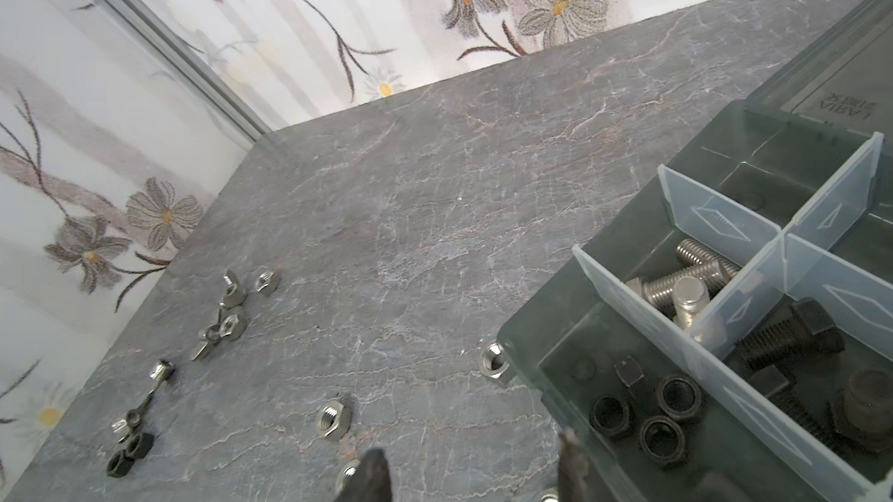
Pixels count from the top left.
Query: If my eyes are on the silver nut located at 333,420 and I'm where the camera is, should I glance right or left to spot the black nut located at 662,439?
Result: Right.
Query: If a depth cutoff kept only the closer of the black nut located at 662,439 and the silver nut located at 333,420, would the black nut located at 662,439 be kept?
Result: Yes.
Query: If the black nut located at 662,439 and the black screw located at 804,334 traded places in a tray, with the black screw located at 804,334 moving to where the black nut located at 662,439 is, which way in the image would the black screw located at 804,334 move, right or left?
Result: Left.
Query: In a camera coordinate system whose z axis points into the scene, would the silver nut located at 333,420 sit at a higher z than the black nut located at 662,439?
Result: Yes.
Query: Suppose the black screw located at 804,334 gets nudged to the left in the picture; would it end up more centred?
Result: Yes.
